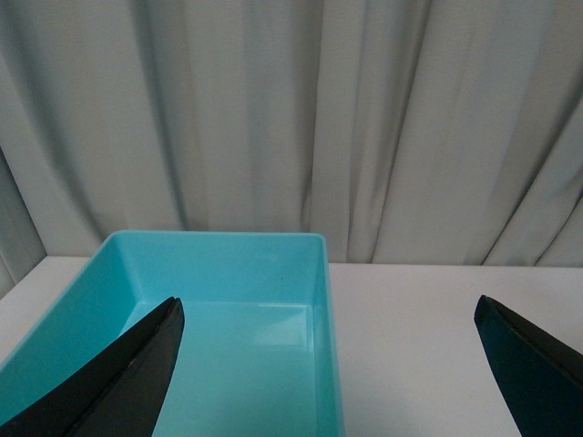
left/right + up/down from the gripper axis to the rectangular turquoise plastic bin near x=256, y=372
I need it in mm.
45 mm to the left and 252 mm down
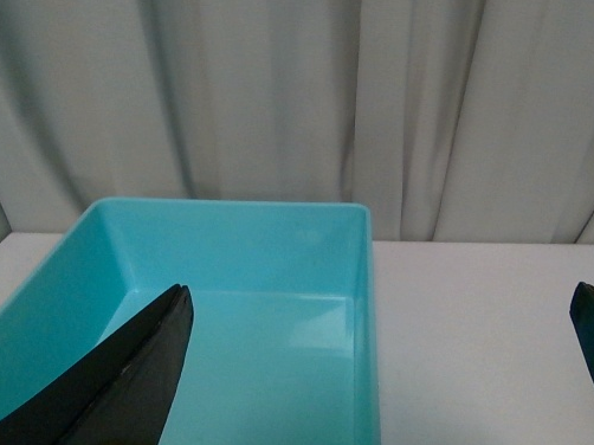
left/right + up/down from the gripper axis to the rectangular turquoise plastic bin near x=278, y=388
I need it in mm.
51 mm to the left and 253 mm down
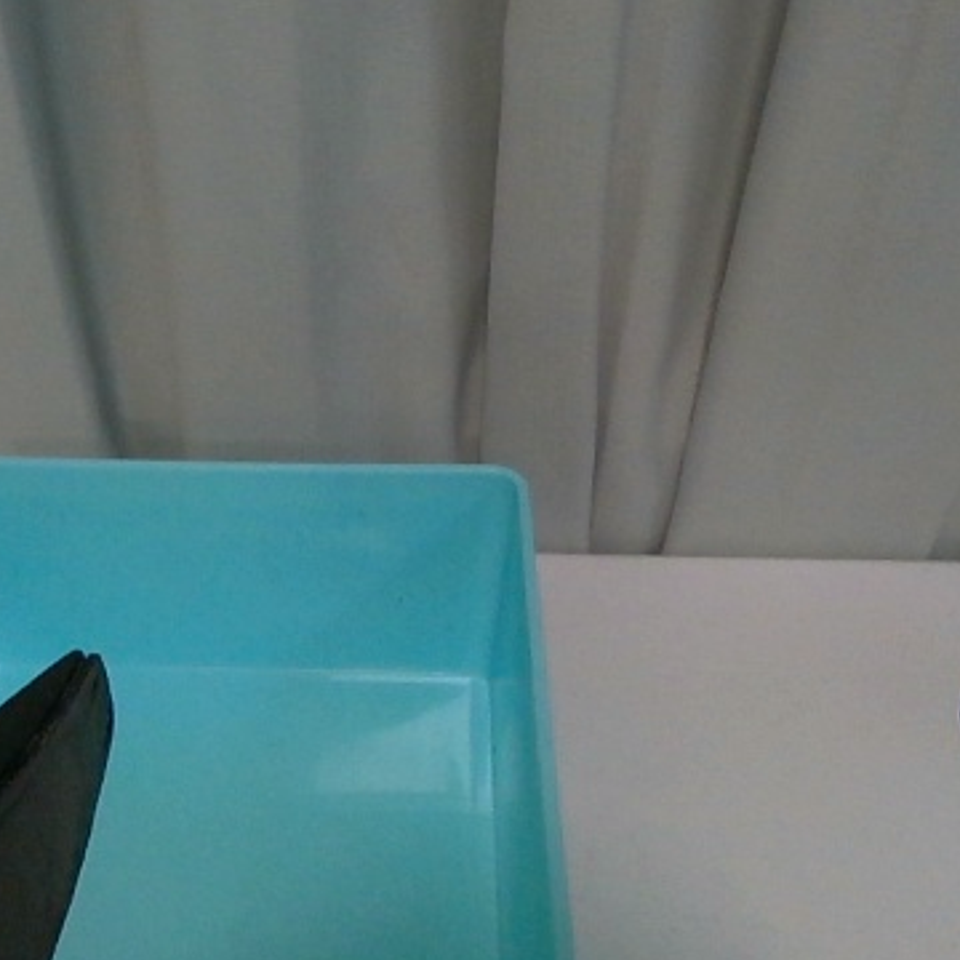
left/right + up/down from the gripper axis to the rectangular turquoise plastic bin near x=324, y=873
I need it in mm.
45 mm to the left and 252 mm down
